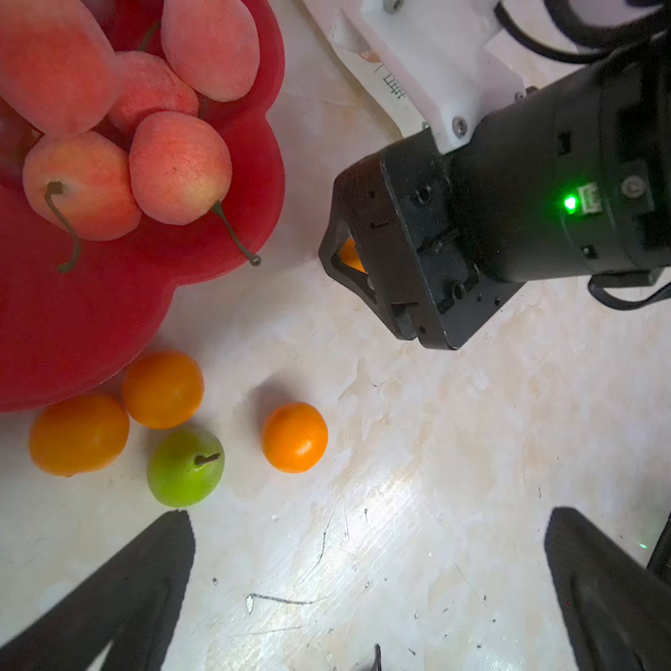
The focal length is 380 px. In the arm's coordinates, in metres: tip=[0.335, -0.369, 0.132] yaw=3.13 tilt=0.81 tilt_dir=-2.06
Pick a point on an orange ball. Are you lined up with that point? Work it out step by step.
Orange ball: pixel (295, 427)
Going straight down, the gripper lands at: (262, 474)
Offset right in the image ≈ 0.009 m
Offset up in the image ≈ 0.023 m
Image right, in the arm's axes = (cos(yaw), sin(yaw)) = (cos(3.13), sin(3.13)) = (-1.000, 0.012)
Image up, in the arm's axes = (-sin(yaw), cos(yaw)) = (-0.012, -1.000)
Move = offset right × image right + offset up × image up = 0.009 × (-1.000, 0.012) + 0.023 × (-0.012, -1.000) = (-0.009, -0.023) m
Target = tip + move = (0.335, -0.369) + (-0.009, -0.023) = (0.326, -0.392) m
Length of the move = √((-0.009)² + (-0.023)²) = 0.025 m
Lined up (within 0.02 m)? 0.025 ≥ 0.02, so no
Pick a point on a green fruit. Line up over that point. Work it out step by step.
Green fruit: pixel (187, 464)
Going straight down, the gripper lands at: (262, 474)
Offset right in the image ≈ -0.038 m
Offset up in the image ≈ 0.010 m
Image right, in the arm's axes = (cos(yaw), sin(yaw)) = (cos(3.13), sin(3.13)) = (-1.000, 0.012)
Image up, in the arm's axes = (-sin(yaw), cos(yaw)) = (-0.012, -1.000)
Move = offset right × image right + offset up × image up = -0.038 × (-1.000, 0.012) + 0.010 × (-0.012, -1.000) = (0.038, -0.010) m
Target = tip + move = (0.335, -0.369) + (0.038, -0.010) = (0.373, -0.379) m
Length of the move = √(0.038² + (-0.010)²) = 0.039 m
Already lined up (within 0.02 m)? 0.039 ≥ 0.02, so no
